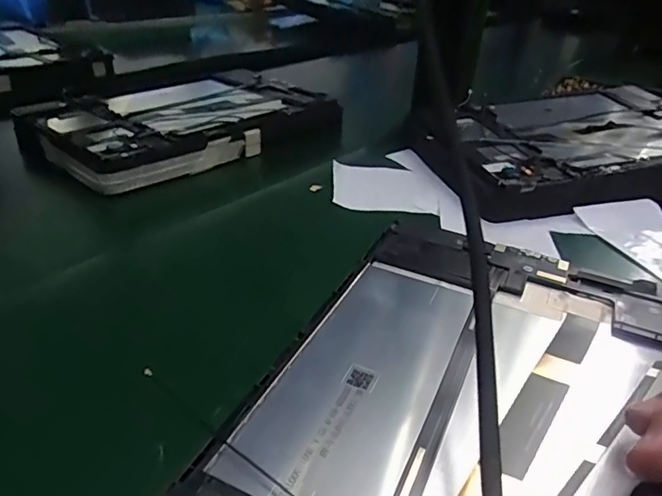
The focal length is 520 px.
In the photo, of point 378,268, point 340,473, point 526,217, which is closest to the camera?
point 340,473

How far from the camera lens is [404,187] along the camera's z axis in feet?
1.291

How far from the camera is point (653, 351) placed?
0.204m

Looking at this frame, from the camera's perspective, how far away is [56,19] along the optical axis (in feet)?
2.785

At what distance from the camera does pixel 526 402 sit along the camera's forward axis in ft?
0.583

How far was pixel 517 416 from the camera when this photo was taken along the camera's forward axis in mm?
173

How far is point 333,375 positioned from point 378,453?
1.38 inches

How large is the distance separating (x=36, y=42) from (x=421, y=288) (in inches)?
24.82

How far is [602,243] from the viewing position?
1.065ft

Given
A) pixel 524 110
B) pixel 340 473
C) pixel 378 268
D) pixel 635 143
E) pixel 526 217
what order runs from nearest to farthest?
pixel 340 473
pixel 378 268
pixel 526 217
pixel 635 143
pixel 524 110

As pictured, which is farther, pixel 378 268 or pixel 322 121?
pixel 322 121

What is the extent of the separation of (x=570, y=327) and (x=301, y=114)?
329 millimetres

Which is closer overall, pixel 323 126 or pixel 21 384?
pixel 21 384

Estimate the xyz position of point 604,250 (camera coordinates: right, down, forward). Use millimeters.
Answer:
(172, 1, 320)

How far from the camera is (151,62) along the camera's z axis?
99.6cm

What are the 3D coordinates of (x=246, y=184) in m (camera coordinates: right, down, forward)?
(-0.070, -0.053, 0.436)

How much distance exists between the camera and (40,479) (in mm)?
360

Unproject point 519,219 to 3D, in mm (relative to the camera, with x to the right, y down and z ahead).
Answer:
(126, -19, 344)

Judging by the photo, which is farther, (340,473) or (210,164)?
(210,164)

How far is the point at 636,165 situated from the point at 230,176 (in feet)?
0.999

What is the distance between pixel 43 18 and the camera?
846mm

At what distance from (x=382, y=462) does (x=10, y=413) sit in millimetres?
311

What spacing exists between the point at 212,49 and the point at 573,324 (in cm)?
119.7
